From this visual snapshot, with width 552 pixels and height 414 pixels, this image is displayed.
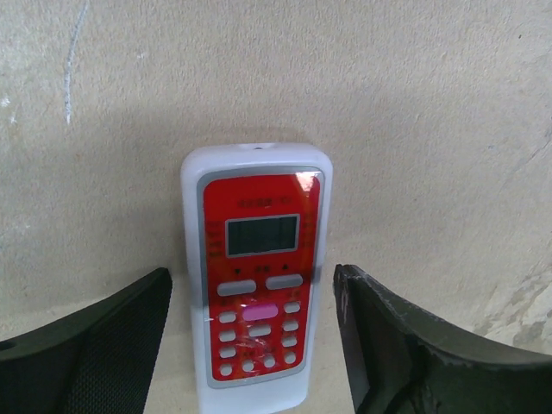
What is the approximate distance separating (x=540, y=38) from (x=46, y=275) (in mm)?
218

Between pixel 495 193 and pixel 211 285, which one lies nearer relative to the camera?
pixel 211 285

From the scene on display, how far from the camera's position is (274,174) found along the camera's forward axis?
12.7 centimetres

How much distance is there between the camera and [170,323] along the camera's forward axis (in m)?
0.16

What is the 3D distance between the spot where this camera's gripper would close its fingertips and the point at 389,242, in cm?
6.8

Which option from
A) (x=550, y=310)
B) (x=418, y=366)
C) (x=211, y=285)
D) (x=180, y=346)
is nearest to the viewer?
(x=418, y=366)

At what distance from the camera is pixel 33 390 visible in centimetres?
6.4

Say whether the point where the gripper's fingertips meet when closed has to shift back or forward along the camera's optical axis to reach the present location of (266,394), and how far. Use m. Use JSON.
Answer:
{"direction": "forward", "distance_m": 0.023}

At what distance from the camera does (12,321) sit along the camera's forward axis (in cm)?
14.1

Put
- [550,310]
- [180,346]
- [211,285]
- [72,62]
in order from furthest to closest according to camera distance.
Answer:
[550,310] → [180,346] → [211,285] → [72,62]

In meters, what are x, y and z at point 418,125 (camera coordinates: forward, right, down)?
(0.153, 0.059, -0.034)

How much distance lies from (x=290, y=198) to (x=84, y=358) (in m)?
0.08

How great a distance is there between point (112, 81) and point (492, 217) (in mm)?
183

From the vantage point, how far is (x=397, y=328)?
0.09 metres

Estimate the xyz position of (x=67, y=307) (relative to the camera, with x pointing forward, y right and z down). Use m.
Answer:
(0.145, -0.082, 0.040)

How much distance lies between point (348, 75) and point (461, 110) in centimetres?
5.6

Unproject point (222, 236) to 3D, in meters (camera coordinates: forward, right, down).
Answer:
(0.131, -0.019, 0.011)

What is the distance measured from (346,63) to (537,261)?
17.2 centimetres

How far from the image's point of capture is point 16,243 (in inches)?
5.08

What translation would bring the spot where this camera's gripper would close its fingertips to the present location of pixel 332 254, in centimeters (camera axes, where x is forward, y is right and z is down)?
(2.1, 3.3, -0.4)

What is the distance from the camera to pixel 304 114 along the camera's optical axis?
0.452ft

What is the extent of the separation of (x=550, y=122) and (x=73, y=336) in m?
0.21

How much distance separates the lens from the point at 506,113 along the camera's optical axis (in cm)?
16.3

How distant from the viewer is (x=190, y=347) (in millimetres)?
170

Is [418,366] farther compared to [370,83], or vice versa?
[370,83]

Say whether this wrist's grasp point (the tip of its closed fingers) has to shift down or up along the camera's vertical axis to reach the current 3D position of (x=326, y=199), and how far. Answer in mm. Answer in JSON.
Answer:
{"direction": "up", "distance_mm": 28}

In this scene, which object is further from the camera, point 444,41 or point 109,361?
point 444,41
